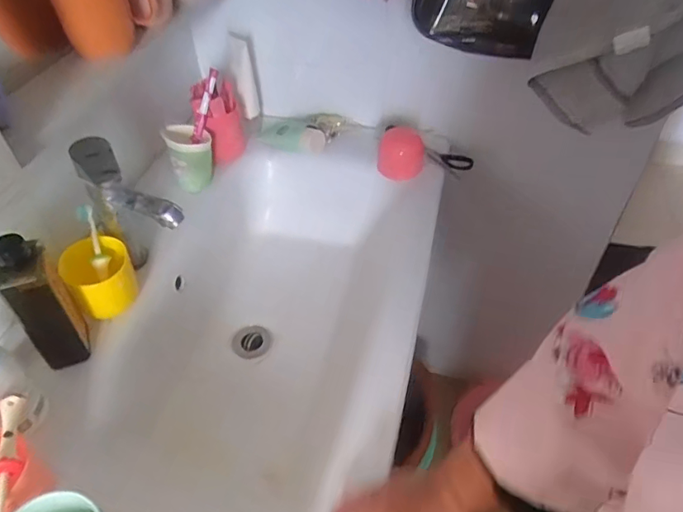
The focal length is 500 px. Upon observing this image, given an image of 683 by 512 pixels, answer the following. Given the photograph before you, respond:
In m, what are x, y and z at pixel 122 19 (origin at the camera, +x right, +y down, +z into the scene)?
(-0.256, -0.277, 0.589)

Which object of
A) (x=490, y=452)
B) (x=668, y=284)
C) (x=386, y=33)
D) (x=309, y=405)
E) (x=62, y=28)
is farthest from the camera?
(x=386, y=33)

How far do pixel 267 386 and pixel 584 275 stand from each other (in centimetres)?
77.3

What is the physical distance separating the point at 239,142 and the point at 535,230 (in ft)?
1.953

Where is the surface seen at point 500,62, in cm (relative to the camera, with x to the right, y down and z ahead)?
(21.9, -26.6, 69.1)

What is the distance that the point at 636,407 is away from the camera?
311 mm

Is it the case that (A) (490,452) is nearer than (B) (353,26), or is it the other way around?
(A) (490,452)

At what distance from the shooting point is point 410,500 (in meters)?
0.432

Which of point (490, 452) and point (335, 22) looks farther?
point (335, 22)

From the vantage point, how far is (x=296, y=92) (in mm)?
1037

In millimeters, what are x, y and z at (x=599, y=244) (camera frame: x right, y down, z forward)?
(538, -25, 1048)

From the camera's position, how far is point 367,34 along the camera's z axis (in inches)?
33.59

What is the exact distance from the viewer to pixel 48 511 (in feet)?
1.295

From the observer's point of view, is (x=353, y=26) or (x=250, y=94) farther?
(x=250, y=94)

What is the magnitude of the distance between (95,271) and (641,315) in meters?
0.589

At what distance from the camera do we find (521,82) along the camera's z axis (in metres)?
0.681

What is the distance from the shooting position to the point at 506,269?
111.0 cm

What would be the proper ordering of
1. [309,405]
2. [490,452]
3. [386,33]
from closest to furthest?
[490,452] < [309,405] < [386,33]

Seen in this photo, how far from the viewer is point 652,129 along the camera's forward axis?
2.550 ft

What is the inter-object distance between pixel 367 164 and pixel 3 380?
0.651m

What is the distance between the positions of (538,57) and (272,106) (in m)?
0.589

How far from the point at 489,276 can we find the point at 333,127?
1.625ft

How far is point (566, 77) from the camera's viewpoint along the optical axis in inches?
24.84
